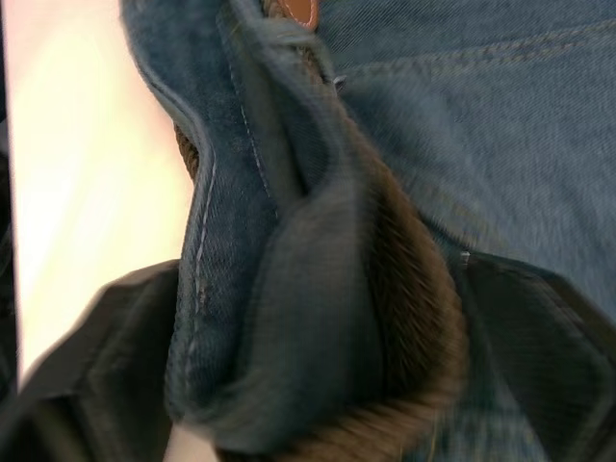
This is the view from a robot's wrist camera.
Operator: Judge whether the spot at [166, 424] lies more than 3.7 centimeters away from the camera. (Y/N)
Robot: Y
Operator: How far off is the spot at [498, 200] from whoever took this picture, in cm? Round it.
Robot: About 11 centimeters from the camera.
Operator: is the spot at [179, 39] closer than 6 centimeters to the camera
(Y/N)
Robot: N
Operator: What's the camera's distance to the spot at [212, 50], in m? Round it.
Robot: That's 0.13 meters.
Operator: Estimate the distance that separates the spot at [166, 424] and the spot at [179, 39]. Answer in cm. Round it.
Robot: I get 12 centimeters.
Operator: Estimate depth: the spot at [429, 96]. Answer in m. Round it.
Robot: That's 0.12 meters.
